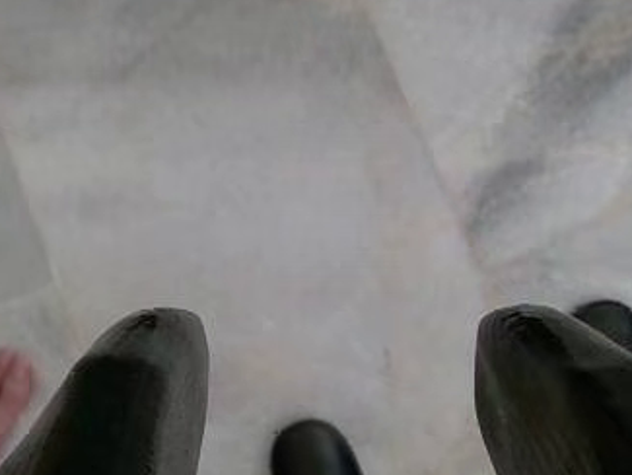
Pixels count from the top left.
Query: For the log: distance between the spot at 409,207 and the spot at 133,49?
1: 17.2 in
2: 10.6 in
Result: 2
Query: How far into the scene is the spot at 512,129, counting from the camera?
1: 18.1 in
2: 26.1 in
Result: 2
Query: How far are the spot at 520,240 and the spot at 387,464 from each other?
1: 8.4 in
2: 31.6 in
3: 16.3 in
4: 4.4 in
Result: 1
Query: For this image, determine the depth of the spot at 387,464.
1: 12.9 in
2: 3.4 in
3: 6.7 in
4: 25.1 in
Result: 4
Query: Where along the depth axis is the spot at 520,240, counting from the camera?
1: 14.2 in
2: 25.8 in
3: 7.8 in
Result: 2
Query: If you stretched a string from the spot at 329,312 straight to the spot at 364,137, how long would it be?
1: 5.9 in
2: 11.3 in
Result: 1
